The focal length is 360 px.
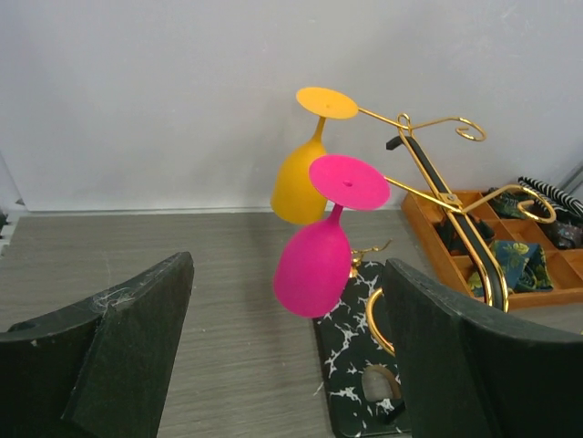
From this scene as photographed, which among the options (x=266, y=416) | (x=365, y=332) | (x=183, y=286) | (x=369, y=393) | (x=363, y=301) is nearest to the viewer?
(x=183, y=286)

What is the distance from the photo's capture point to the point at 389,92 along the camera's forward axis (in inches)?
22.81

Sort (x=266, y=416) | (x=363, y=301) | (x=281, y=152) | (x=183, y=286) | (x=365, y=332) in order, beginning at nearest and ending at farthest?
(x=183, y=286), (x=266, y=416), (x=365, y=332), (x=363, y=301), (x=281, y=152)

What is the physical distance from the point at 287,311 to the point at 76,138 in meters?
0.407

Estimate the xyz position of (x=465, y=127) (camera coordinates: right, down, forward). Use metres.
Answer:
(0.326, -0.173, 0.663)

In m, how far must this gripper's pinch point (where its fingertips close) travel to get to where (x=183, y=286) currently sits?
0.042

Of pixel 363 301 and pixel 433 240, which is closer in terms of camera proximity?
pixel 363 301

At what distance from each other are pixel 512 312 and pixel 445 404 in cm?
64.9

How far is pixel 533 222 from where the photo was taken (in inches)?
29.08

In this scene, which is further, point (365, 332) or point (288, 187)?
point (365, 332)

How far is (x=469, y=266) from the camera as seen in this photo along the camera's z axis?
65.0 centimetres

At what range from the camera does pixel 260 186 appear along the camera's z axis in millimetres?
672

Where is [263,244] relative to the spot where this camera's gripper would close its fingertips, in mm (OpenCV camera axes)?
(-47, 25, 480)

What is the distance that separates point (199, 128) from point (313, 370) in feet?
1.303

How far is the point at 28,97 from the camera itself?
47.0cm

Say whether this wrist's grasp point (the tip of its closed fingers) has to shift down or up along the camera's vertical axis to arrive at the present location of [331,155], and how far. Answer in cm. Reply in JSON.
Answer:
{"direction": "up", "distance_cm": 7.8}

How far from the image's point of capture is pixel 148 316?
0.104 m

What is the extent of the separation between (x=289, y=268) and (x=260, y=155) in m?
0.294

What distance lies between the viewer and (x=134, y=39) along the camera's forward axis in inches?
17.56

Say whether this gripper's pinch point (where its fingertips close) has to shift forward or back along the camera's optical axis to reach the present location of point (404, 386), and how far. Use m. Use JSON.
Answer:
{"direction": "back", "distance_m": 0.031}

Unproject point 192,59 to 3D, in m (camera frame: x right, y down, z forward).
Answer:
(-0.134, -0.216, 0.479)

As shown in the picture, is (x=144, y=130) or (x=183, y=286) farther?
(x=144, y=130)

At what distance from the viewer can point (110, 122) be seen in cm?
52.0

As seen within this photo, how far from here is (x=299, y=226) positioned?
0.674m

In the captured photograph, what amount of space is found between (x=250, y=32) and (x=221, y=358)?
1.428 feet

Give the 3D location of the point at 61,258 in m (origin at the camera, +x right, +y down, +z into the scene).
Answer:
(-0.351, 0.059, 0.539)

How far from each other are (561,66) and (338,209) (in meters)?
0.558
